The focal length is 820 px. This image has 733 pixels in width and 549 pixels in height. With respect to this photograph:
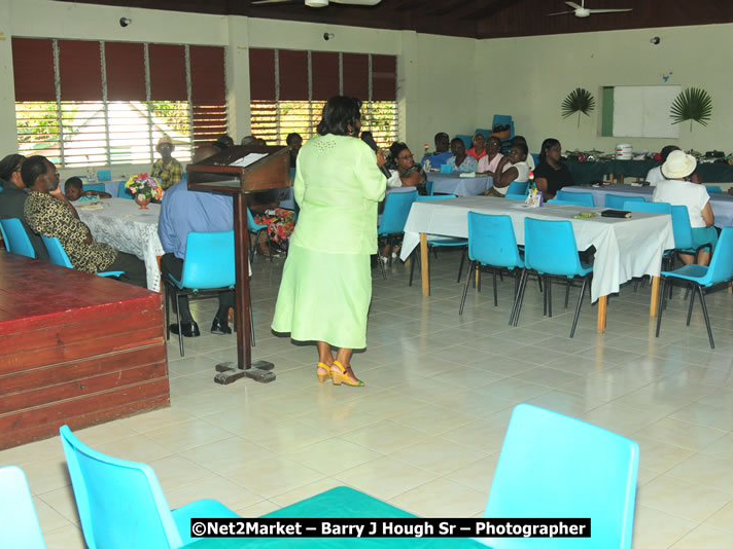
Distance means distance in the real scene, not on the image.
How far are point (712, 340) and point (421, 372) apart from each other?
7.03ft

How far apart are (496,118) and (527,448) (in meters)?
13.3

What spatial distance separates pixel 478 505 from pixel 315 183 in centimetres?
198

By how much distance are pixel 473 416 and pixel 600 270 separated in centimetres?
192

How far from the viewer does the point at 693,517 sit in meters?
3.23

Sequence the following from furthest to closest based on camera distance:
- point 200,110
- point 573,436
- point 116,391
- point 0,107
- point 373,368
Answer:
point 200,110
point 0,107
point 373,368
point 116,391
point 573,436

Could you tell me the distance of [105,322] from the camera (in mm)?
4086

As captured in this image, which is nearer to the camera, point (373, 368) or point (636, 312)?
point (373, 368)

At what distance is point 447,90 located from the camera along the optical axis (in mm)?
14746

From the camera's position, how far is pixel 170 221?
17.9 ft

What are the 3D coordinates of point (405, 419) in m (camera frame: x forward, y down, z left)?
(4.31, 0.76, -0.20)

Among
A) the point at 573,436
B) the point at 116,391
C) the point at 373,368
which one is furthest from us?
the point at 373,368

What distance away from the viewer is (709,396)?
15.2 ft

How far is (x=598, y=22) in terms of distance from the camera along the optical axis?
13343 mm

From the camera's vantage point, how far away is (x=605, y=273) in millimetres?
5725

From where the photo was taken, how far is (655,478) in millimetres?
3591

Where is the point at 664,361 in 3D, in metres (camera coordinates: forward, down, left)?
(5.30, 0.56, -1.93)

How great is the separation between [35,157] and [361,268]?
248cm

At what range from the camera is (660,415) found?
14.3ft

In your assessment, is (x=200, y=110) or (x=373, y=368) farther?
(x=200, y=110)

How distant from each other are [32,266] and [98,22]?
6.35 m

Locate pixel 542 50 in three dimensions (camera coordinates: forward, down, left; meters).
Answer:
(14.23, -3.89, -3.05)

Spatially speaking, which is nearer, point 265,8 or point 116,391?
point 116,391
